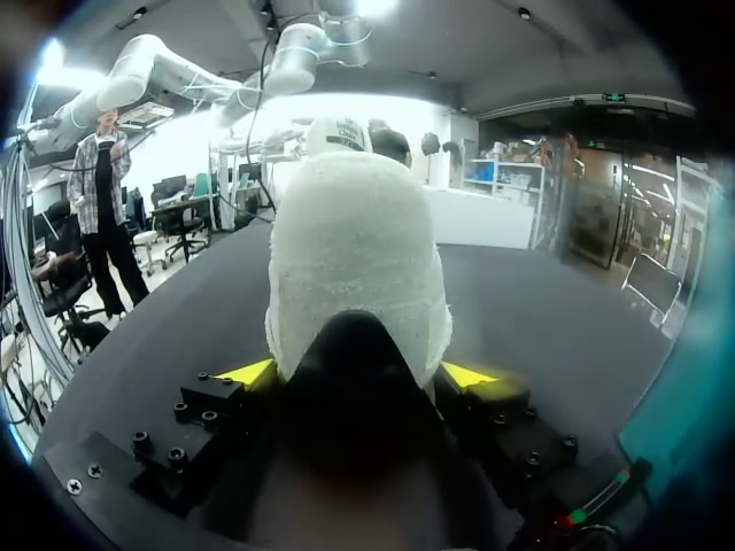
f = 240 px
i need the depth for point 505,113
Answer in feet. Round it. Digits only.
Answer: 10
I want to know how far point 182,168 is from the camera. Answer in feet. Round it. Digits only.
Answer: 10
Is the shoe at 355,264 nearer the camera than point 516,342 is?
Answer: Yes
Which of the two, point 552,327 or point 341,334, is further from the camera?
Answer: point 552,327
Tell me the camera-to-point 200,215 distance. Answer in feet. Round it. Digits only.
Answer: 8
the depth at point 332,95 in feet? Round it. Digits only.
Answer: 12
